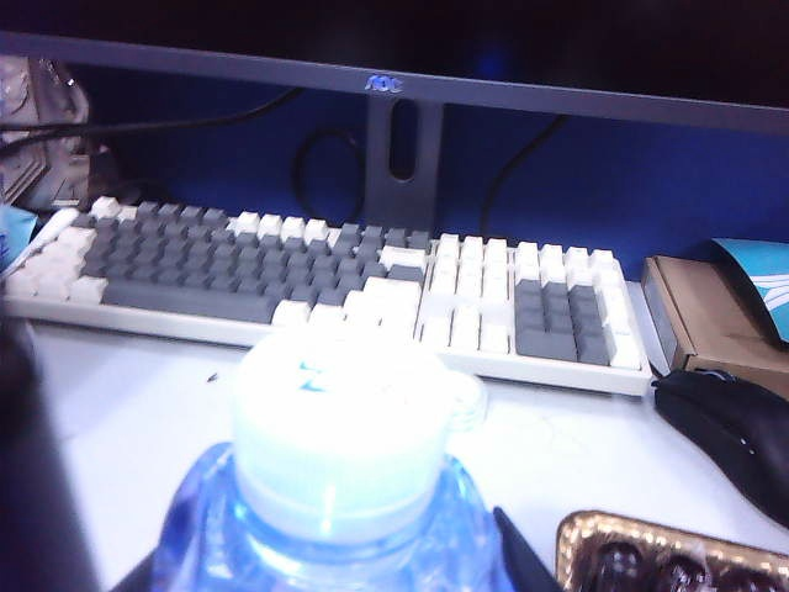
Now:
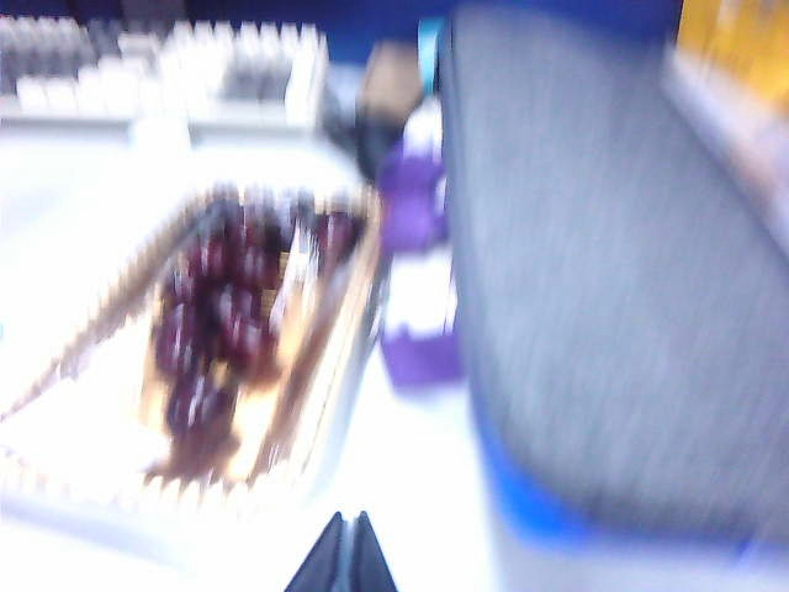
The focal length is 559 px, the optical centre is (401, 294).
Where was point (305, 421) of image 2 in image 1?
out of view
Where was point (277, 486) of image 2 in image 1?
out of view
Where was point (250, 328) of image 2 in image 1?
out of view
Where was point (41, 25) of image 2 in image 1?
[288, 227]
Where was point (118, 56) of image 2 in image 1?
[387, 280]
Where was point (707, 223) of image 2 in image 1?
out of view
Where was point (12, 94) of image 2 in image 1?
[269, 323]
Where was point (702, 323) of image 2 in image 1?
out of view
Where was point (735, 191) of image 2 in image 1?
out of view
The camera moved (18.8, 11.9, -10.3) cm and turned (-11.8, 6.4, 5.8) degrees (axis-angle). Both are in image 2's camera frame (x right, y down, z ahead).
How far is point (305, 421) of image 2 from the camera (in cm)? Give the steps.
Same point in image 1: out of view, so can't triangulate
Depth ≈ 23.4 cm
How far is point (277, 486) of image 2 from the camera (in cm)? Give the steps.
Same point in image 1: out of view, so can't triangulate
Depth ≈ 21.4 cm
